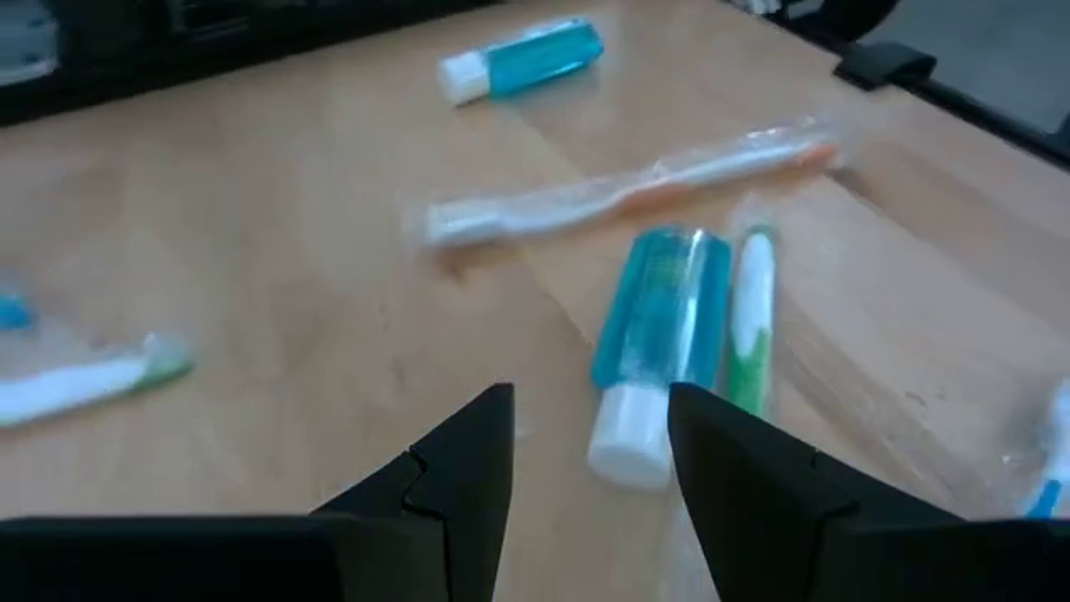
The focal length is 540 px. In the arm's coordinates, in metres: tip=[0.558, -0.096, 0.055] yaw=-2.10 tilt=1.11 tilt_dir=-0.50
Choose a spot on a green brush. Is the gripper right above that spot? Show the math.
Green brush: at (751, 318)
Going straight down, the gripper lands at: (588, 507)
Offset right in the picture ~ 0.057 m
Offset up in the picture ~ 0.059 m
Picture right, in the arm's axes = (cos(yaw), sin(yaw)) = (cos(-2.10), sin(-2.10)) = (-0.505, -0.863)
Picture up, in the arm's axes = (-sin(yaw), cos(yaw)) = (0.863, -0.505)
Move = offset right * picture right + offset up * picture up = 0.057 * (-0.505, -0.863) + 0.059 * (0.863, -0.505) = (0.022, -0.079) m
New position = tip + move = (0.558, -0.096) + (0.022, -0.079) = (0.580, -0.175) m
Length of the move = sqrt(0.022**2 + (-0.079)**2) = 0.082 m
Lined up (within 0.02 m)? 0.082 >= 0.02, so no
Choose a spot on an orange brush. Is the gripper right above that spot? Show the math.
Orange brush: at (627, 196)
Going straight down, the gripper lands at: (588, 507)
Offset right in the picture ~ 0.024 m
Offset up in the picture ~ 0.126 m
Picture right, in the arm's axes = (cos(yaw), sin(yaw)) = (cos(-2.10), sin(-2.10)) = (-0.505, -0.863)
Picture up, in the arm's axes = (-sin(yaw), cos(yaw)) = (0.863, -0.505)
Move = offset right * picture right + offset up * picture up = 0.024 * (-0.505, -0.863) + 0.126 * (0.863, -0.505) = (0.097, -0.084) m
New position = tip + move = (0.558, -0.096) + (0.097, -0.084) = (0.655, -0.180) m
Length of the move = sqrt(0.097**2 + (-0.084)**2) = 0.128 m
Lined up (within 0.02 m)? 0.128 >= 0.02, so no
